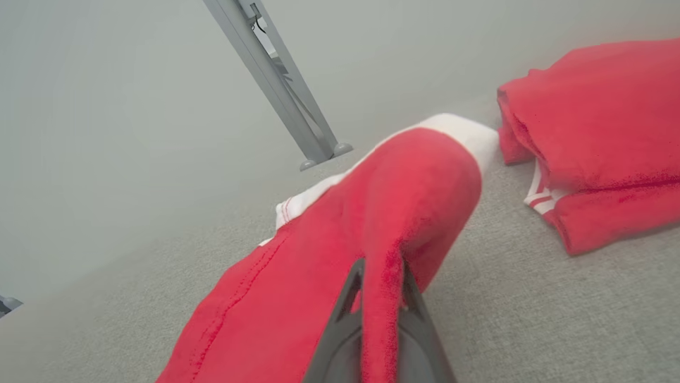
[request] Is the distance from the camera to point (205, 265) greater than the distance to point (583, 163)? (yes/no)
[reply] yes
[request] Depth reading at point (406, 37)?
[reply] 0.593 m
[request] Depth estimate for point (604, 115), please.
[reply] 0.186 m
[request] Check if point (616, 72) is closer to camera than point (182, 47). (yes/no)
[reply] yes
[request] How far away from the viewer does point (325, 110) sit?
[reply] 0.672 m
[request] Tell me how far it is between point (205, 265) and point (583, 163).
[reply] 0.295 m
